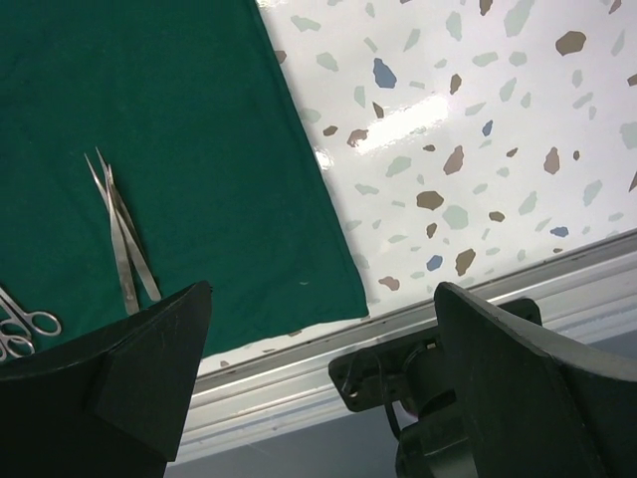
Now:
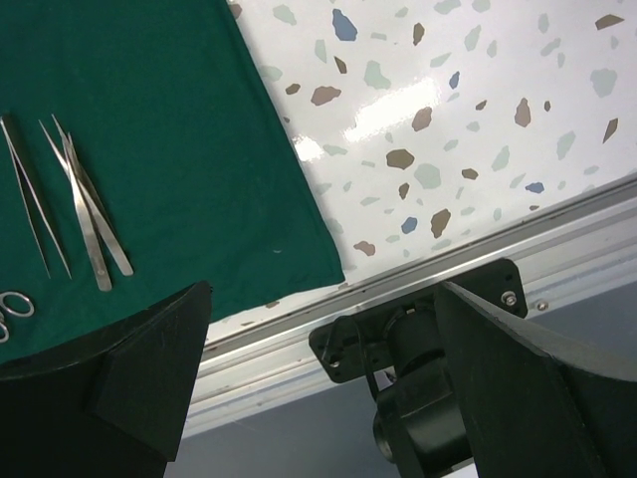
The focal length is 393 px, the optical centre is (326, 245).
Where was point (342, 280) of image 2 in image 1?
[366, 313]
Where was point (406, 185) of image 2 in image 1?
[434, 225]
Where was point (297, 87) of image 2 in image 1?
[334, 129]
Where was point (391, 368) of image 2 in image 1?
[410, 400]
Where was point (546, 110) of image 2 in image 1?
[575, 159]
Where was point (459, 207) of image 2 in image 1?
[484, 247]
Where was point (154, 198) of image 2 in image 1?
[187, 229]
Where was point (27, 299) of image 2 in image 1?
[54, 318]
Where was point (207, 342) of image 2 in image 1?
[227, 366]
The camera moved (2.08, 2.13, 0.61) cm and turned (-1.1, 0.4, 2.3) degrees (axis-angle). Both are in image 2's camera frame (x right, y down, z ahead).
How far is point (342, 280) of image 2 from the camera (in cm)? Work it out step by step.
Same point in image 1: (366, 313)
Lens distortion: small
Without the rotation = (366, 313) rotated by (1.1, -0.4, -2.3) degrees = (366, 304)
Shift in x = 366 − 342 = 24 px
Pixels from centre = 366 − 326 = 40 px
Depth = (focal length × move right − pixels from centre × move ahead) / shift = (393 × 2.08 − 40 × 0.61) / 24 = (817.44 − 24.4) / 24 = 793.04 / 24 = 33.0 cm
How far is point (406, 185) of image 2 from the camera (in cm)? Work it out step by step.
Same point in image 1: (434, 225)
Lens distortion: small
Without the rotation = (434, 225) rotated by (1.1, -0.4, -2.3) degrees = (430, 213)
Shift in y = 213 − 185 = 28 px
Pixels from centre = 213 − 245 = -32 px
Depth = (focal length × move down − pixels from centre × move ahead) / shift = (393 × 2.13 − (-32) × 0.61) / 28 = (837.09 − (-19.52)) / 28 = 856.61 / 28 = 30.6 cm
